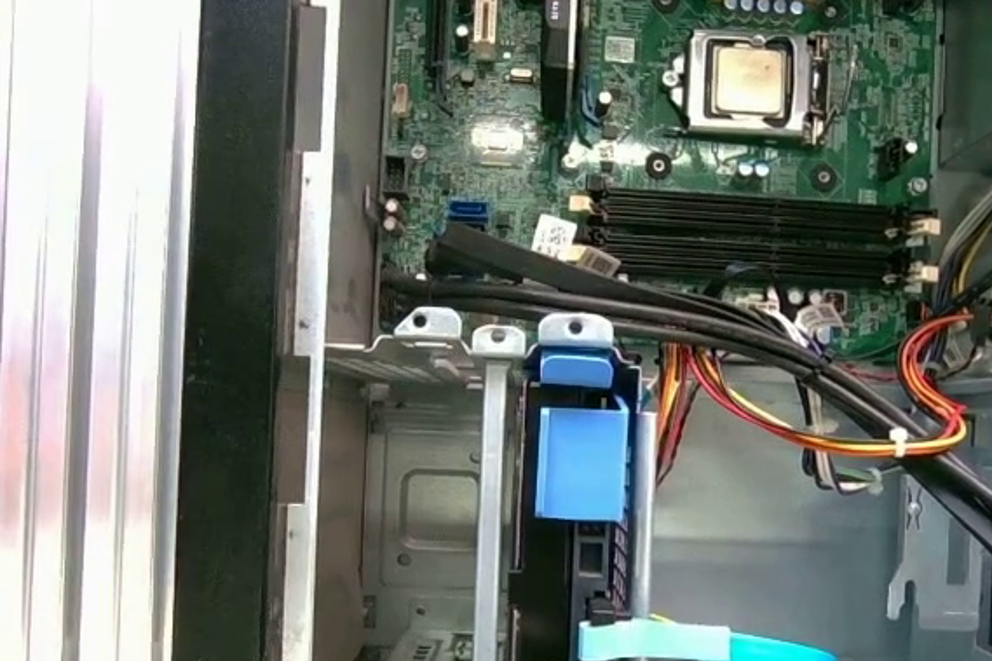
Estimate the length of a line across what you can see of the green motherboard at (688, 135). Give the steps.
True span: about 24.6 cm
Edge pixels: (387, 135), (931, 135)
Apparent span = 931 - 387 = 544 px
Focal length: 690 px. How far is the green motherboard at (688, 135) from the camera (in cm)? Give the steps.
Distance from the camera = focal length * true span / apparent span = 690 * 24.6 / 544 = 31.2 cm
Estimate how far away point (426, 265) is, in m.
0.277
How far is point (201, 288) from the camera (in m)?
0.141
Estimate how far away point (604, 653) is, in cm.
16.9
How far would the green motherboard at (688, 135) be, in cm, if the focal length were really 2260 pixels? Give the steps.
Distance from the camera = focal length * true span / apparent span = 2260 * 24.6 / 544 = 102.2 cm
